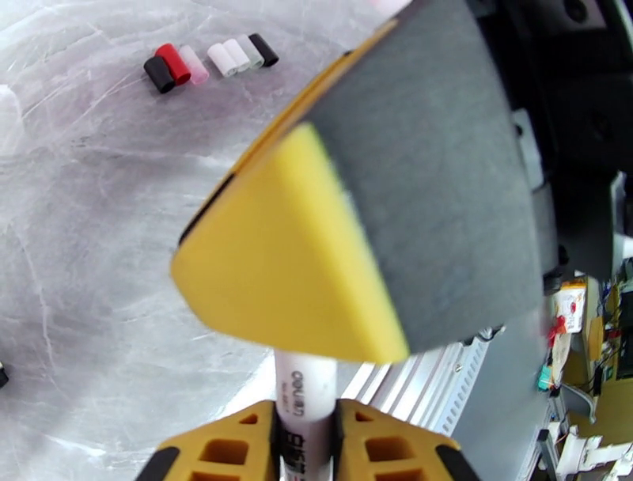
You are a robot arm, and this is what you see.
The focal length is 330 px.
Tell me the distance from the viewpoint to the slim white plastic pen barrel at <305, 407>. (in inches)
2.9 inches
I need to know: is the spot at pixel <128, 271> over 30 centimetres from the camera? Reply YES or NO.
NO
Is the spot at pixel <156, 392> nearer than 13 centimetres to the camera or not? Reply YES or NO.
NO
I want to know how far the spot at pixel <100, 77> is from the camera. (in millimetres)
188 millimetres
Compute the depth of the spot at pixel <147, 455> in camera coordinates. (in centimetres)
16.2 centimetres
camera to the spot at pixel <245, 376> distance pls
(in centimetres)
21.3 centimetres
